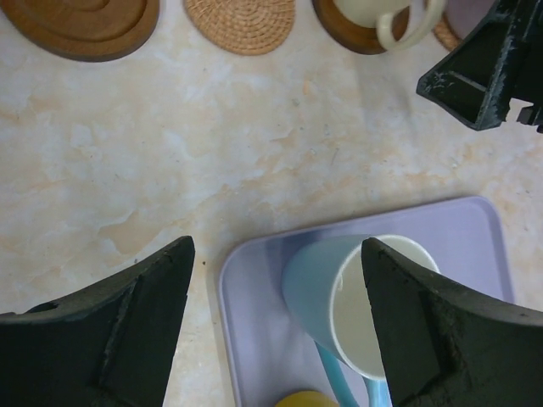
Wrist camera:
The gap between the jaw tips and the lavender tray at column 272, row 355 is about 16 centimetres.
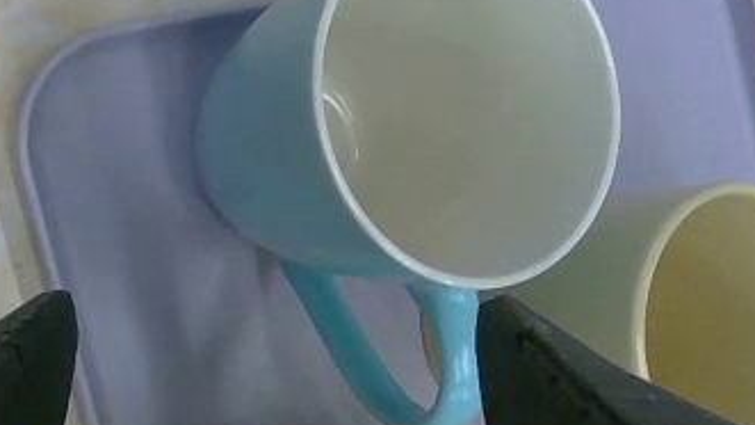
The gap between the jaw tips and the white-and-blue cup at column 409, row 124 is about 13 centimetres.
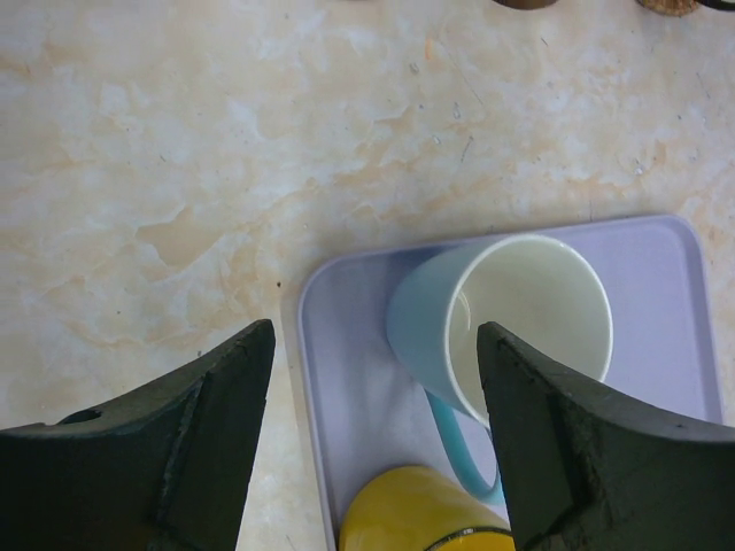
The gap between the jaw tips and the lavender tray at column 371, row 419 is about 13 centimetres.
